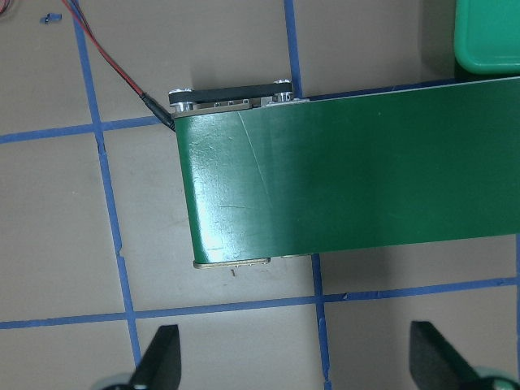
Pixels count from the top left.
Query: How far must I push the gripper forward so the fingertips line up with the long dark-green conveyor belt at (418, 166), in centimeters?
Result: 21.3 centimeters
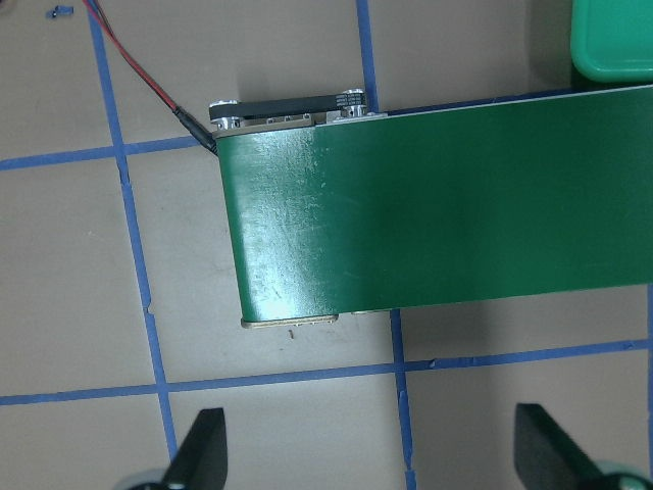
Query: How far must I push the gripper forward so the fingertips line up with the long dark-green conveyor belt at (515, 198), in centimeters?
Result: 21.1 centimeters
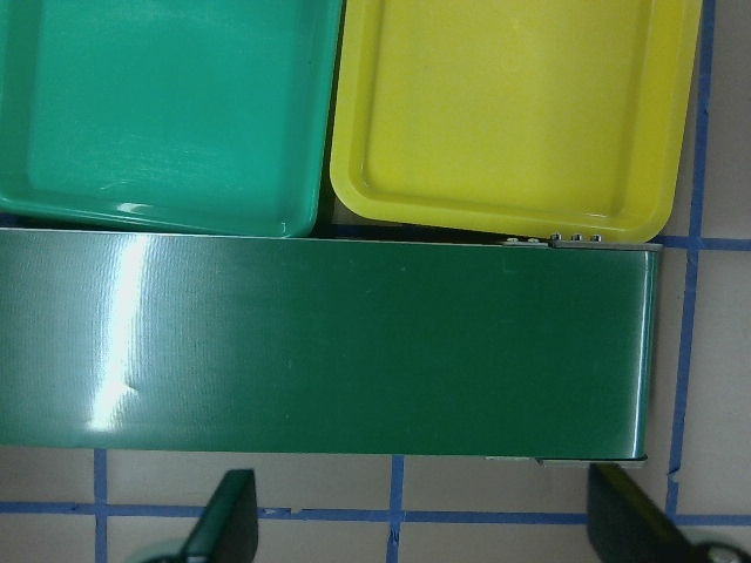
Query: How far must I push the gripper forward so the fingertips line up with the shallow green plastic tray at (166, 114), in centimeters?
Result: 28.4 centimeters
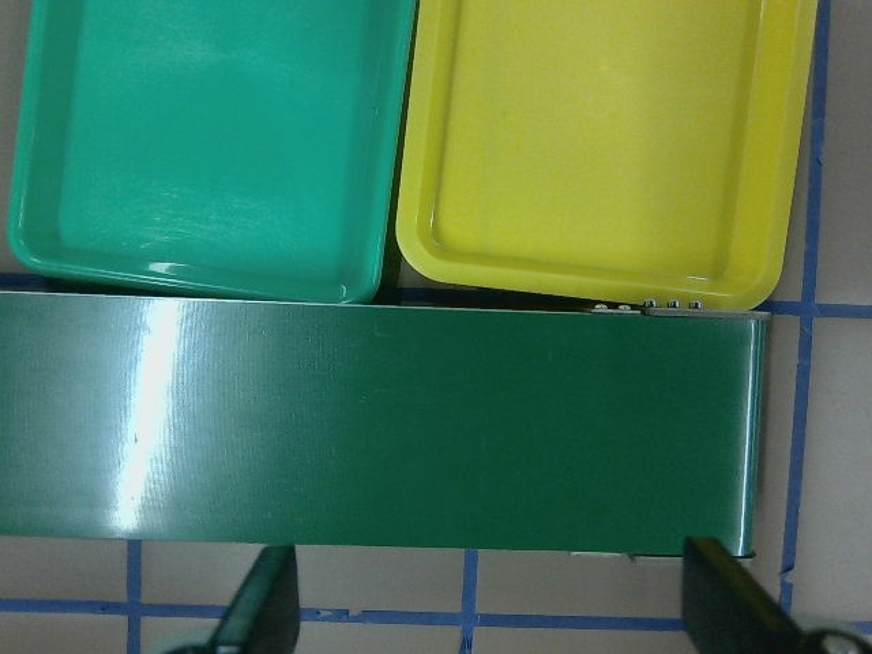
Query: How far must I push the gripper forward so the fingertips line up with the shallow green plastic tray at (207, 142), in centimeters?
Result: 30.1 centimeters
